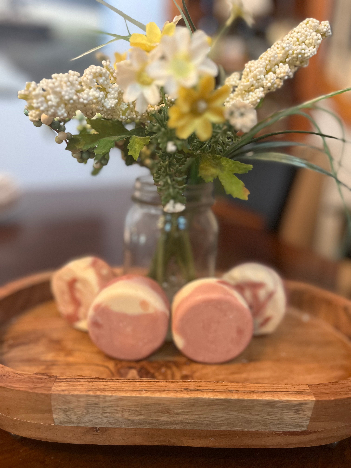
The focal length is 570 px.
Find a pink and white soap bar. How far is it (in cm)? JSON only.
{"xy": [129, 317], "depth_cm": 47.0}
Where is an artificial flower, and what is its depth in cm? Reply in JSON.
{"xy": [280, 62], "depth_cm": 42.4}
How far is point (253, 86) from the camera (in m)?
0.429
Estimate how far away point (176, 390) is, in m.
0.404
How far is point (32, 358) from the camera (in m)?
0.497
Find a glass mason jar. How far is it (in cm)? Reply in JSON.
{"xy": [171, 236], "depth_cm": 51.5}
